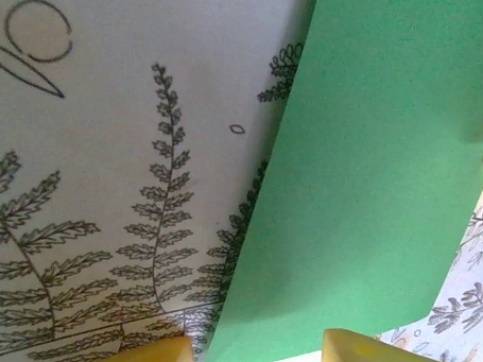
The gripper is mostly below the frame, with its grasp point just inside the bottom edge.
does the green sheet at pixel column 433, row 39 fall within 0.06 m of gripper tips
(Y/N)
N
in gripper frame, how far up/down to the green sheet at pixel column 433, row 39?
up: 0.064 m
